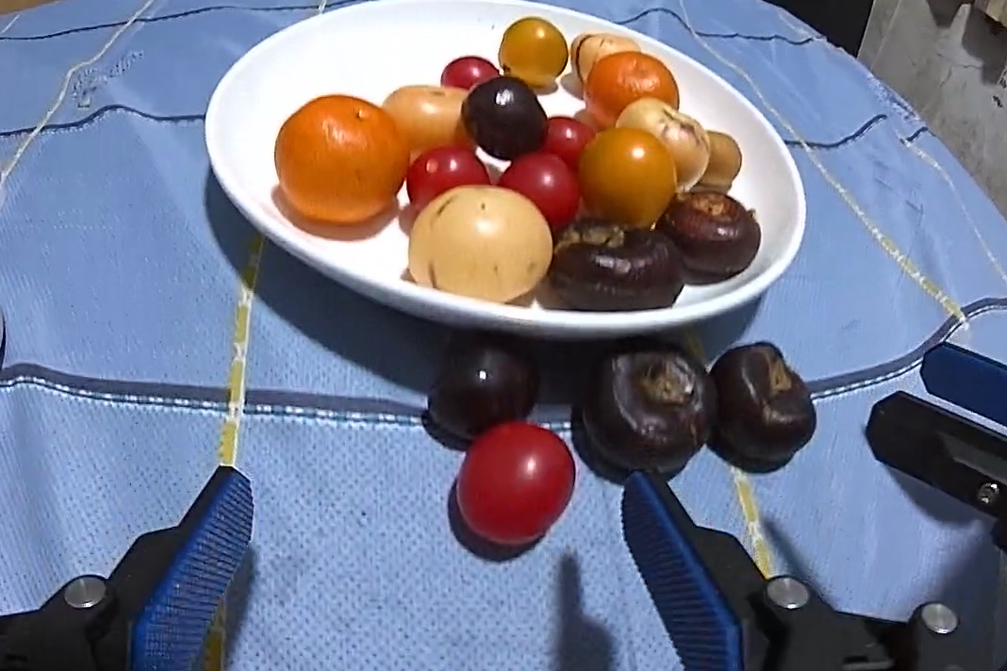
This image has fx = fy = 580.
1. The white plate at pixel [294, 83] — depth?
25.4cm
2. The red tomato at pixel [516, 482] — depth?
13.3cm
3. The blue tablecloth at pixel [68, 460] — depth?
15.0cm
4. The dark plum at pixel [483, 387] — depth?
15.4cm
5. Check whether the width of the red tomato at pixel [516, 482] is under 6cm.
yes
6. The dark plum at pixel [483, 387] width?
2.8cm
